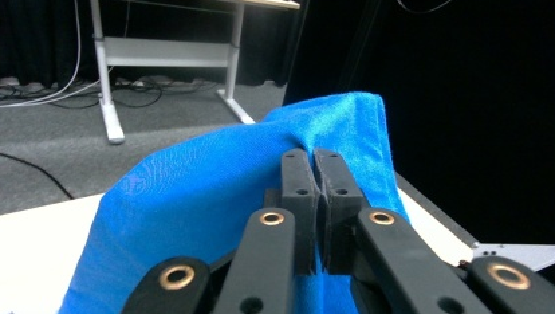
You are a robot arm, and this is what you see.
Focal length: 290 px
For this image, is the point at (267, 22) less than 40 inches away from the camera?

no

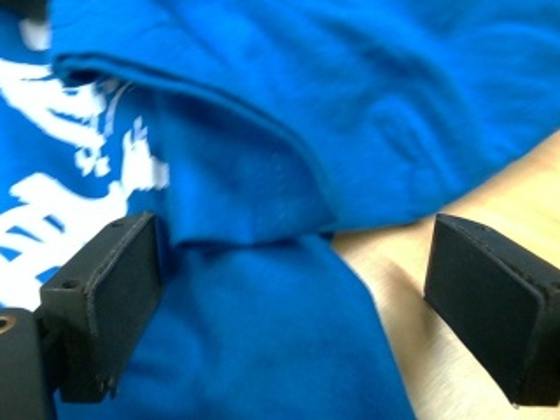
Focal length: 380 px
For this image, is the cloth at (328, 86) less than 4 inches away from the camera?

no

